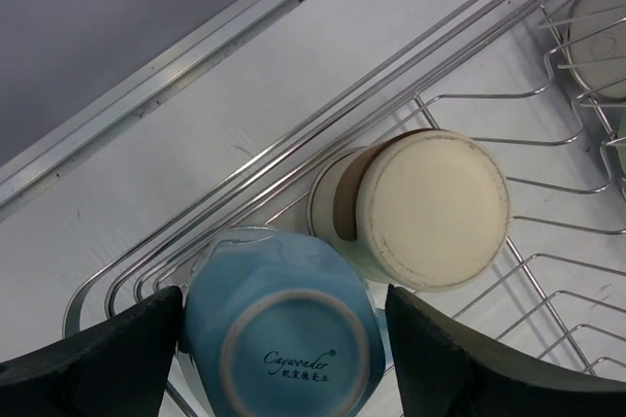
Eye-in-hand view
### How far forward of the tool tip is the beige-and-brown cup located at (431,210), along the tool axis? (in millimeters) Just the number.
32

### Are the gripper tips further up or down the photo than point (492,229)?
down

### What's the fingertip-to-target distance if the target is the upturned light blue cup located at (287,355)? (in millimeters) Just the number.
28

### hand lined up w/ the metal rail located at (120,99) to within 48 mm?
no

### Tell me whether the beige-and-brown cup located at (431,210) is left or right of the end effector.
right

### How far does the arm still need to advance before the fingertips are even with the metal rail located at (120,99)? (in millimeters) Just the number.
152

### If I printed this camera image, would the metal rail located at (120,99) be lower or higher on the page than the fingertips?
higher

